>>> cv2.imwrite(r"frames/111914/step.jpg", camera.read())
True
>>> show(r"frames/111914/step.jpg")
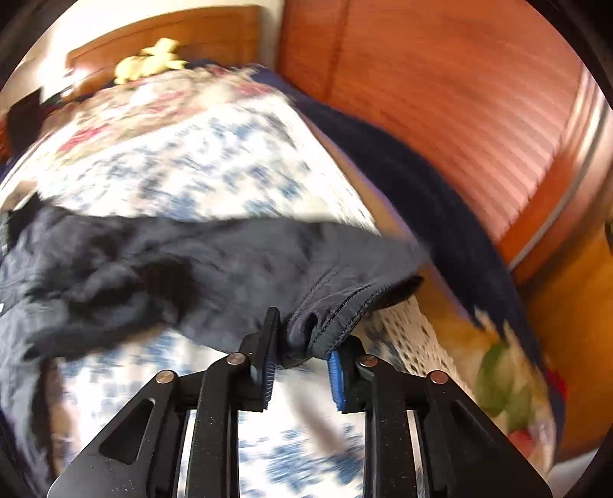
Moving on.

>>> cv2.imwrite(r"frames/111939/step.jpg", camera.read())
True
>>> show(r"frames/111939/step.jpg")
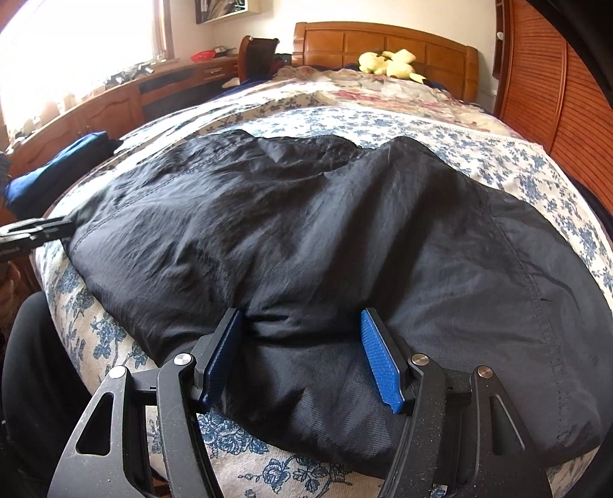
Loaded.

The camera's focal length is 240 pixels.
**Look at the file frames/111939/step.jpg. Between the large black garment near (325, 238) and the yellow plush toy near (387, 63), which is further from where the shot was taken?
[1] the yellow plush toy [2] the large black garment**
1

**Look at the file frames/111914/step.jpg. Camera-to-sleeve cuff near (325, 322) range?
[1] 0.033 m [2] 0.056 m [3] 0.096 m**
3

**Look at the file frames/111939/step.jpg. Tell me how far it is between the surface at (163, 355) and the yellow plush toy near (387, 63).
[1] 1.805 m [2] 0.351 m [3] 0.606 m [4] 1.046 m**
1

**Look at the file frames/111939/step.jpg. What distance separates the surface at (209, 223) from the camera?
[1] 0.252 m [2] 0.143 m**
2

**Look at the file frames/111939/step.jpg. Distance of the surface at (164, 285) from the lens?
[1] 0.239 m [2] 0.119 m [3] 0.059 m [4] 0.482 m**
2

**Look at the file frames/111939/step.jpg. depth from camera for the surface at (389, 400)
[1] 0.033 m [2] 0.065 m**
2

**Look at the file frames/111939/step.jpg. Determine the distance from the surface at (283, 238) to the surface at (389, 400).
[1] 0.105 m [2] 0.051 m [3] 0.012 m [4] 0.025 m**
1

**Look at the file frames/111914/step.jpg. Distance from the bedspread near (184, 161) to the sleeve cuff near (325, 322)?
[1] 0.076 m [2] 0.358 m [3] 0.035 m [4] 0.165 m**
2

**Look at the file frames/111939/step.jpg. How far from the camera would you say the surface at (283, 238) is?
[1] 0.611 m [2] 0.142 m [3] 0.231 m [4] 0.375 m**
2

